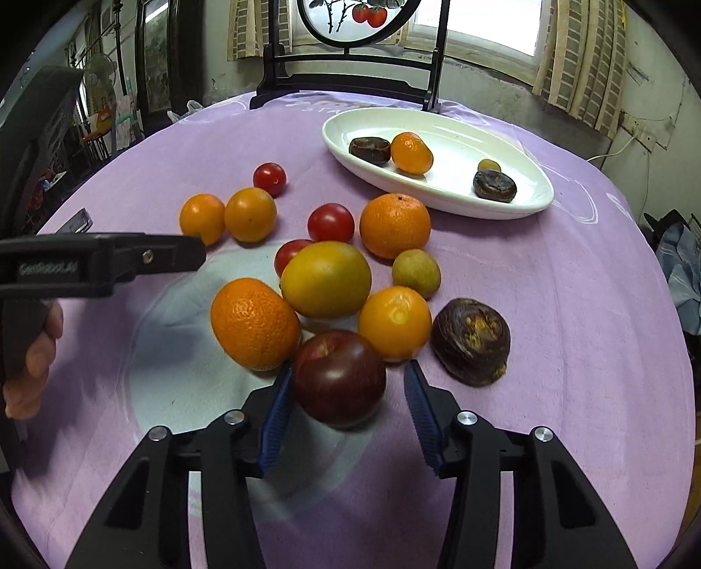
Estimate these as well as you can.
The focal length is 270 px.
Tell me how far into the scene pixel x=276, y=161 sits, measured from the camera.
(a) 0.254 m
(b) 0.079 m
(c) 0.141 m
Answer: a
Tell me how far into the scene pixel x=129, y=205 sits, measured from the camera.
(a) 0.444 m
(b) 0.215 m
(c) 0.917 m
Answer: b
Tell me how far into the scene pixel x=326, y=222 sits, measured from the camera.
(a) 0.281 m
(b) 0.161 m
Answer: b
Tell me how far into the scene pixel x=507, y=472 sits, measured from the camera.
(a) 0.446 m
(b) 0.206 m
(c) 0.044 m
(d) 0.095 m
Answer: d
